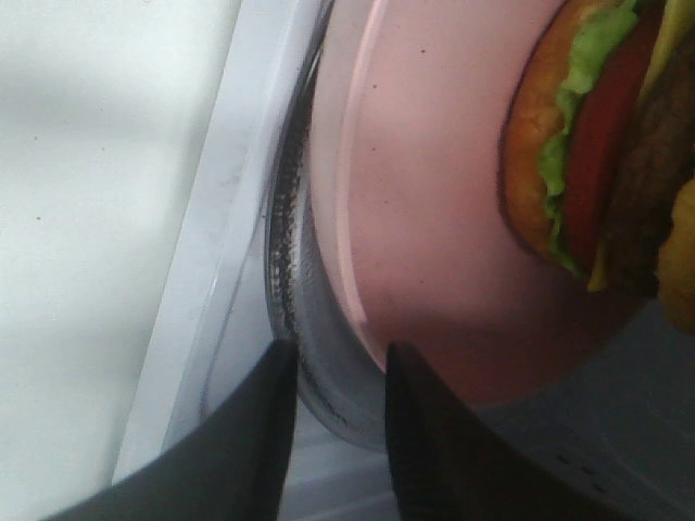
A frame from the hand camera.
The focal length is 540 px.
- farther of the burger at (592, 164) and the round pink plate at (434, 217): the round pink plate
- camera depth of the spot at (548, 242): 17.9 cm
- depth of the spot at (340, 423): 19.5 cm
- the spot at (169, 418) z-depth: 16.2 cm
